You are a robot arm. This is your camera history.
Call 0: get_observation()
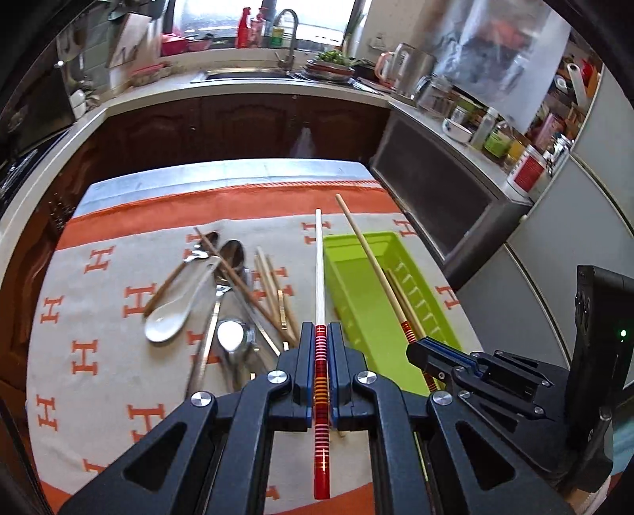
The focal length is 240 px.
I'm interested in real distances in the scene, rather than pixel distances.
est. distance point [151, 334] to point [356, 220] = 13.9 in.
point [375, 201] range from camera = 18.1 in.
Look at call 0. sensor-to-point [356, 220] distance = 16.2 in.
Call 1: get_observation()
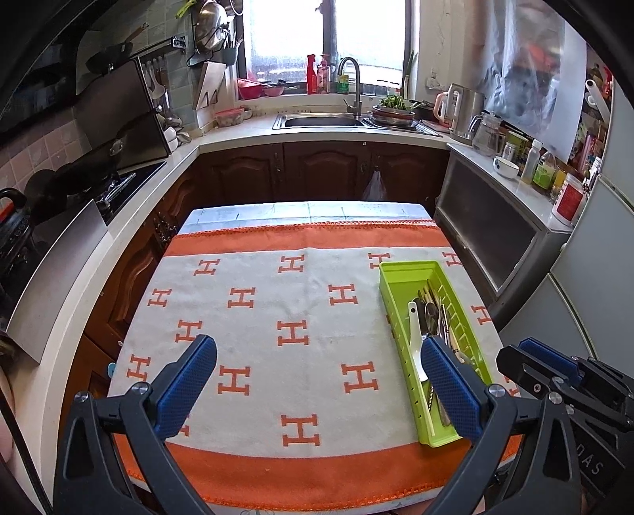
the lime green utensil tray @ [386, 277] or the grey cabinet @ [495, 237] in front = The lime green utensil tray.
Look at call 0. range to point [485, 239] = 23.6 in.
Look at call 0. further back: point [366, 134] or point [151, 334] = Point [366, 134].
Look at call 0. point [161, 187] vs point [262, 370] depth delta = 5.6 in.
